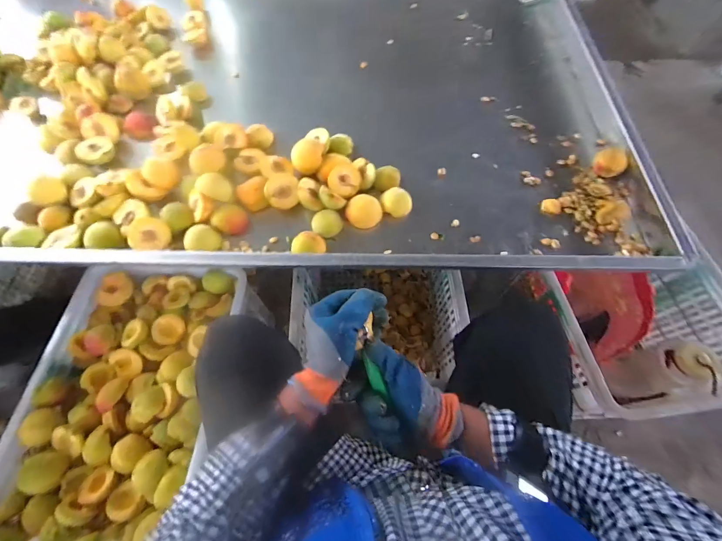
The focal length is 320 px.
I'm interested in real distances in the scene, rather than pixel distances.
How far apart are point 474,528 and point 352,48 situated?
1.357 metres

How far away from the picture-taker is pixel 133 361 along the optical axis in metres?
0.631

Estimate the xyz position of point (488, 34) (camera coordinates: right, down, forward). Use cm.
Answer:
(33.2, -61.5, 84.0)

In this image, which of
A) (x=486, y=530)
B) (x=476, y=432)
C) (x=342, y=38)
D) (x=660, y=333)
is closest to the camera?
(x=486, y=530)

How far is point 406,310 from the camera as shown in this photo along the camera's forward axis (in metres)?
0.875

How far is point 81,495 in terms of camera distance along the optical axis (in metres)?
0.525

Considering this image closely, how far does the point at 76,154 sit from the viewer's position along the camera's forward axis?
2.045 feet

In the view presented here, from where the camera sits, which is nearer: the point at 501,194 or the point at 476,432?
the point at 476,432

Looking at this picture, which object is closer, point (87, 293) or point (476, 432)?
point (476, 432)

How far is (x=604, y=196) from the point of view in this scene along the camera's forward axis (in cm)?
59.2

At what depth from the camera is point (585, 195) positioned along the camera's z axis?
61.0 cm

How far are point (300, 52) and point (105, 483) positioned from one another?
1.355 m

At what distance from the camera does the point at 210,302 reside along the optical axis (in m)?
0.687

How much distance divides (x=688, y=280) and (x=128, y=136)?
48.58 inches

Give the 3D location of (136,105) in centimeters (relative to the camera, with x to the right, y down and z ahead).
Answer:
(-50.3, -37.2, 72.4)

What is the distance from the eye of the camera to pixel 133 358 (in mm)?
633

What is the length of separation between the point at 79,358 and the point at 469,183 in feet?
2.787

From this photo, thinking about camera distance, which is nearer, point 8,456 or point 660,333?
point 8,456

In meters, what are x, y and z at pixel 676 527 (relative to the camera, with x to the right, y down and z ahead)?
(0.243, 0.198, 0.249)

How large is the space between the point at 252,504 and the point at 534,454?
0.288 meters

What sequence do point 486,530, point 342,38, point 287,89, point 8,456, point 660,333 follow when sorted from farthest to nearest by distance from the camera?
point 287,89
point 342,38
point 660,333
point 8,456
point 486,530

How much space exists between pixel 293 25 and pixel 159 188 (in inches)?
35.88

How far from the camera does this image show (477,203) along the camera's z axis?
23.33 inches
